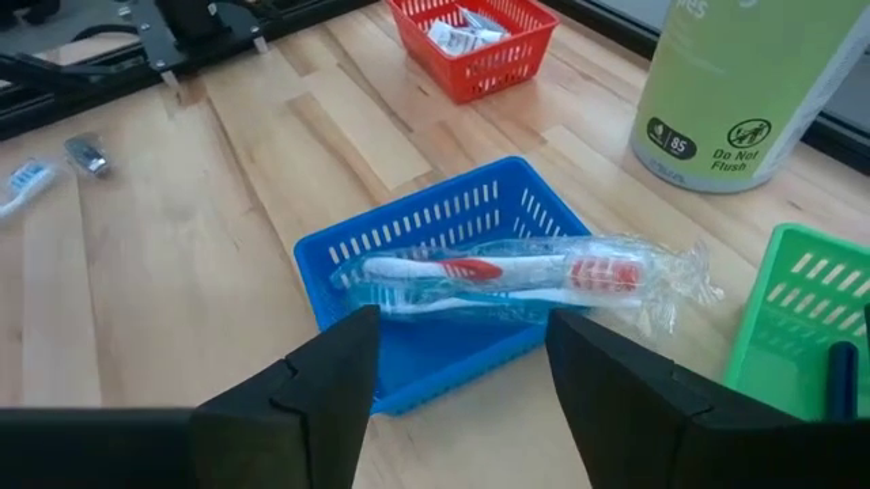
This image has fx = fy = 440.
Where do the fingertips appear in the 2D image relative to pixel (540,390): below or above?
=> above
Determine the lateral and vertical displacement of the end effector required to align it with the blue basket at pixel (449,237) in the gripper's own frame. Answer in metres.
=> right: 0.001 m, down: 0.044 m
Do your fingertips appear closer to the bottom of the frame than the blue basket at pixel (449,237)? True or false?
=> true
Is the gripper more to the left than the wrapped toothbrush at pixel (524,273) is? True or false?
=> true
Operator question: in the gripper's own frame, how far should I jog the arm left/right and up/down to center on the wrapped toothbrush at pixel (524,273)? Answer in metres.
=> right: 0.034 m, down: 0.031 m
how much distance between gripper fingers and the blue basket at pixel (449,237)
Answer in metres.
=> 0.195 m
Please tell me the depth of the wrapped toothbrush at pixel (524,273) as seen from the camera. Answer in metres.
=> 0.213 m
